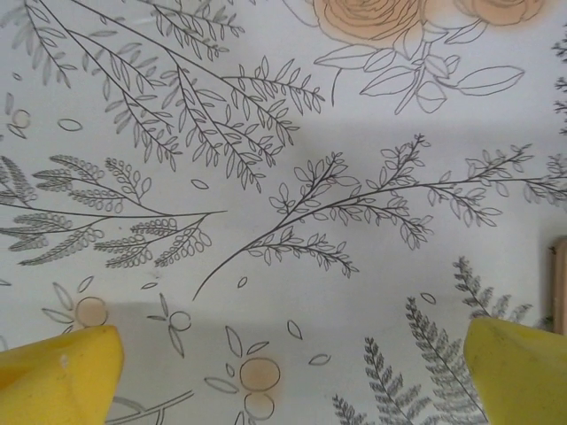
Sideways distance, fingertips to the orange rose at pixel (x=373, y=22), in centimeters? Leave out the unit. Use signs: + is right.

2.5

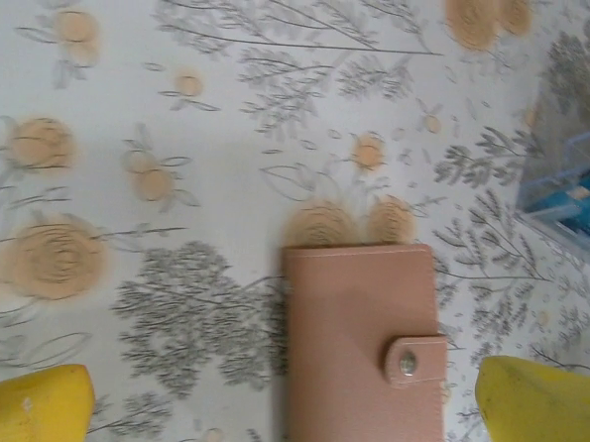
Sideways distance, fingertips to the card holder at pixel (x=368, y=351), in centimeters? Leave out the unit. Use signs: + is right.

3.7

